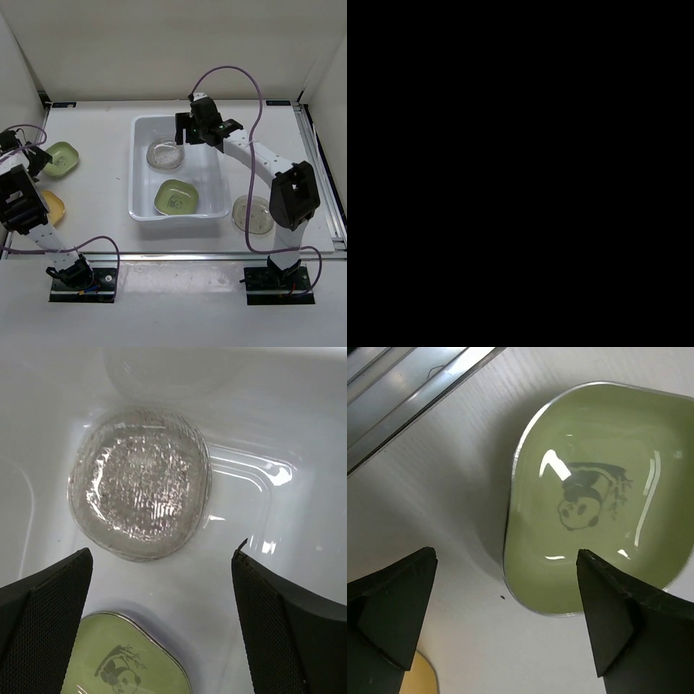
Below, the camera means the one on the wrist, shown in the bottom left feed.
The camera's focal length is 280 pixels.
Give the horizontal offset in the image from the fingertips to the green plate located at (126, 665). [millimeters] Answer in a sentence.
To line the gripper up with the green plate located at (126, 665), it needs to move 45mm to the left.
